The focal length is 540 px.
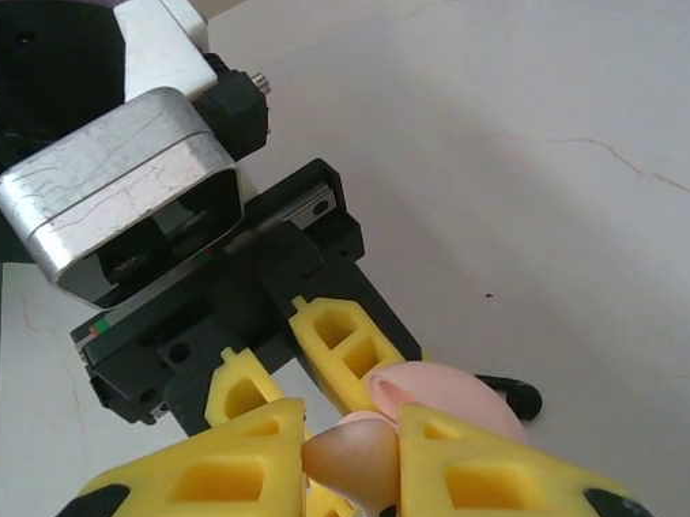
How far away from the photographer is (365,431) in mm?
84

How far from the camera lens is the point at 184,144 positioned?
3.97 inches

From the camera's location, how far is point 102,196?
9.6 cm

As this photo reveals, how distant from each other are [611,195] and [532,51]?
0.497 feet

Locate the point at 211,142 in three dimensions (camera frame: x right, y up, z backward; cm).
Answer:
(-2.6, 2.3, -10.3)

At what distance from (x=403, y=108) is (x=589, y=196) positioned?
15.4 cm

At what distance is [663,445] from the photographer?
0.23m

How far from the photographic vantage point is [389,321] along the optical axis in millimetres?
151

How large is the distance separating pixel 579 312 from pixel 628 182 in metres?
0.09

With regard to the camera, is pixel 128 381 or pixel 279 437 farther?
pixel 128 381

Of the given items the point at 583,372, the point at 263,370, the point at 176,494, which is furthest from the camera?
the point at 583,372

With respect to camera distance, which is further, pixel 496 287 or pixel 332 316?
pixel 496 287

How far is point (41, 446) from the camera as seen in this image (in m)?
0.31

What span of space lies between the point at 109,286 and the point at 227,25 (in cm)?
51.1

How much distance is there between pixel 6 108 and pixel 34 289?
27.4 centimetres

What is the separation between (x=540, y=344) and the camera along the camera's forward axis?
26.5 centimetres

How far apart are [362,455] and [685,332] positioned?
22.9 cm

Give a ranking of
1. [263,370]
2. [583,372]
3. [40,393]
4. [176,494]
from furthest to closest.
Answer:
[40,393], [583,372], [263,370], [176,494]

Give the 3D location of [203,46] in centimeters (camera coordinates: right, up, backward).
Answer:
(-3.2, 4.7, -11.8)

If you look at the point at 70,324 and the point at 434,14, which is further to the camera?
the point at 434,14

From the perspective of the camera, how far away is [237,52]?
0.51m

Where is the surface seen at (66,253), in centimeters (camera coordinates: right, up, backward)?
(-4.8, 0.1, -9.3)

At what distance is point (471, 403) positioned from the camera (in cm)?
12.0
